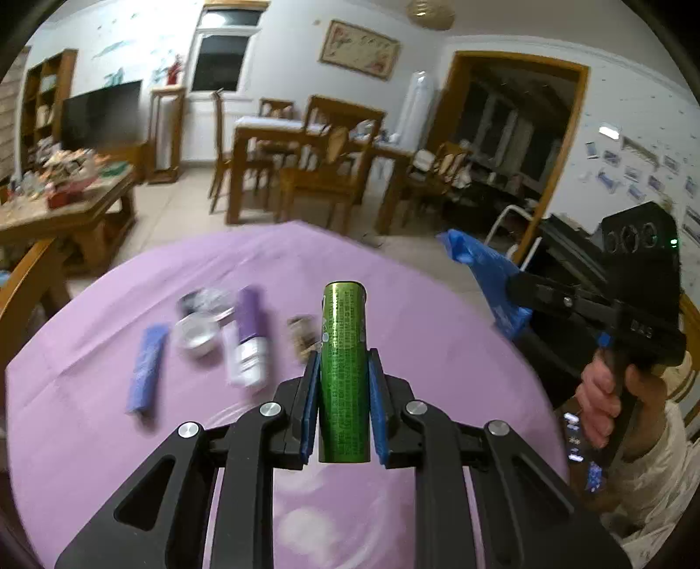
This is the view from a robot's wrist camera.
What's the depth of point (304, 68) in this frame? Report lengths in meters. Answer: 2.527 m
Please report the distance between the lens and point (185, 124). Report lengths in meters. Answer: 2.413 m
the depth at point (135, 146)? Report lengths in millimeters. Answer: 1960 mm
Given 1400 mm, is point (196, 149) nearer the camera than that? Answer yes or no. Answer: no
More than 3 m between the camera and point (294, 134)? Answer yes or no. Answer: no
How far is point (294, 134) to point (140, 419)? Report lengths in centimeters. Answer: 182.2 cm
